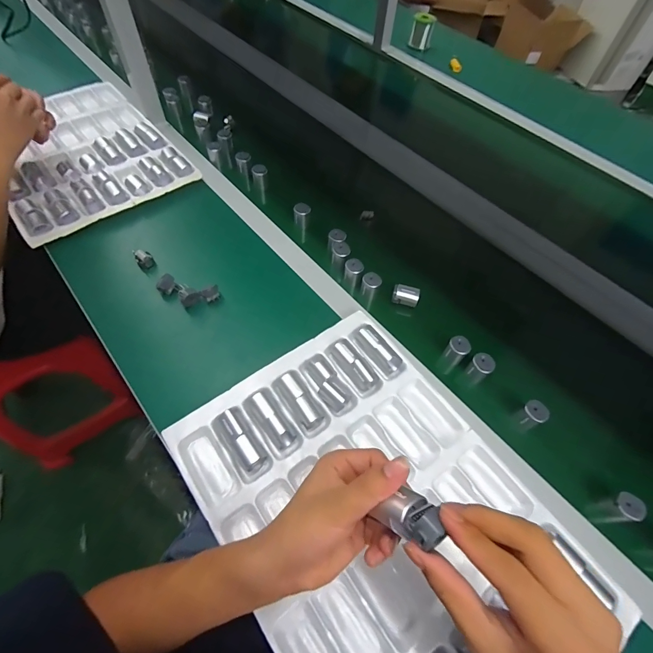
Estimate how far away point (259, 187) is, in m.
0.71
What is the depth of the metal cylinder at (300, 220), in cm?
67.0
